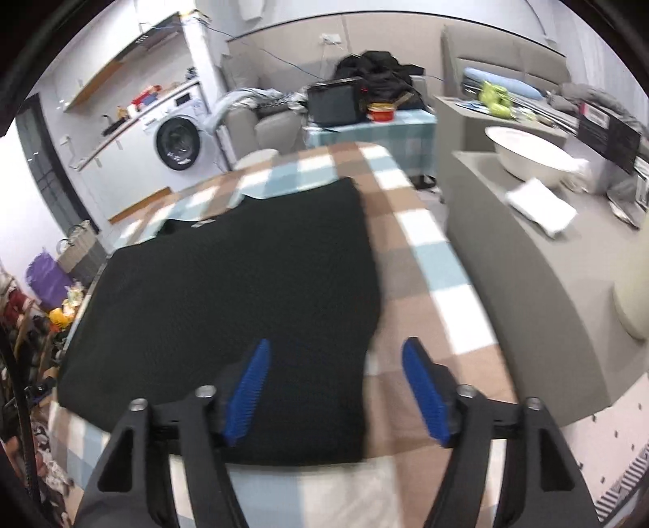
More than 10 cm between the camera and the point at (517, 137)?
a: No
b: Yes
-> b
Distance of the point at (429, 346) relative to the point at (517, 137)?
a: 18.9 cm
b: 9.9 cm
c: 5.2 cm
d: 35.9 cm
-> d
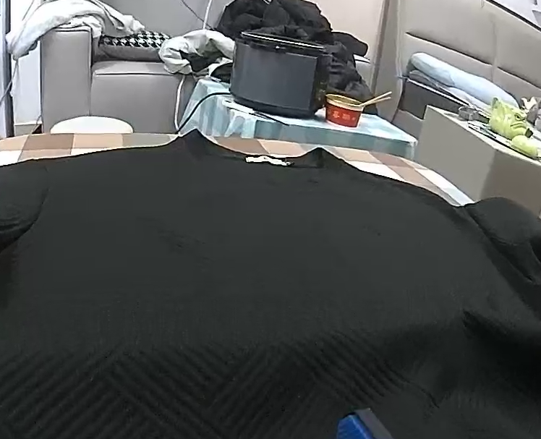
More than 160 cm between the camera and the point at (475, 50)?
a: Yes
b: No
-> a
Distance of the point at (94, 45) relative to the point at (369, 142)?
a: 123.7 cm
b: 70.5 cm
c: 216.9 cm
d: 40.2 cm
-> a
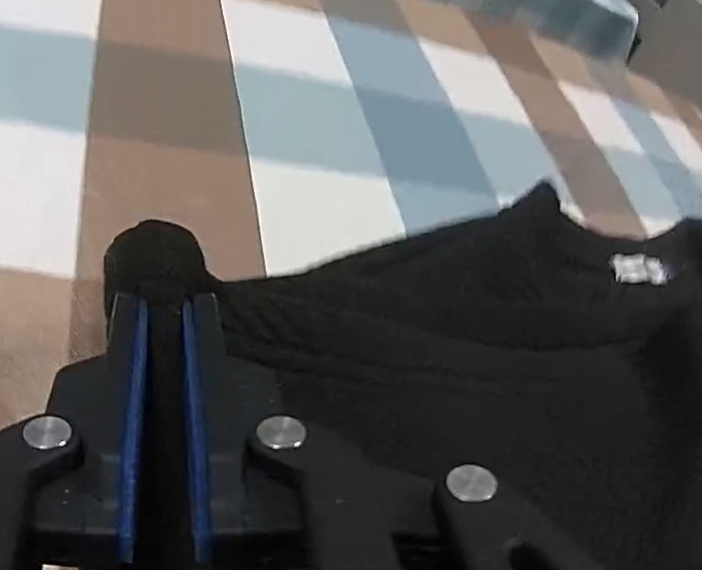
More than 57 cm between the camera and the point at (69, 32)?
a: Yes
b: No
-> b
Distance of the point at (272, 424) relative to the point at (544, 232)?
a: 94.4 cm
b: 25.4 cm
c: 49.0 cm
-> b
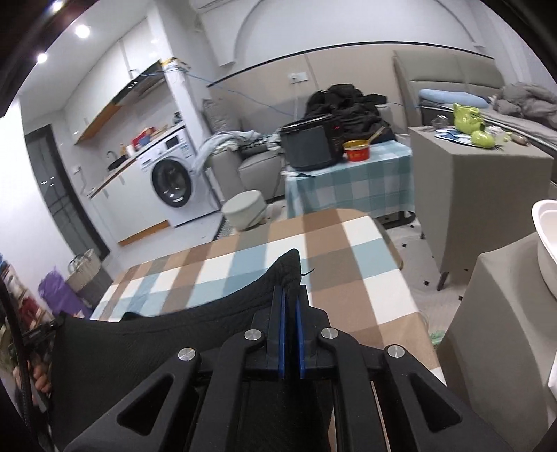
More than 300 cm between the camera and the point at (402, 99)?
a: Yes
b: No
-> b
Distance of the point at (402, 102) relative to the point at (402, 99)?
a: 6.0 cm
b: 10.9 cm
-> a
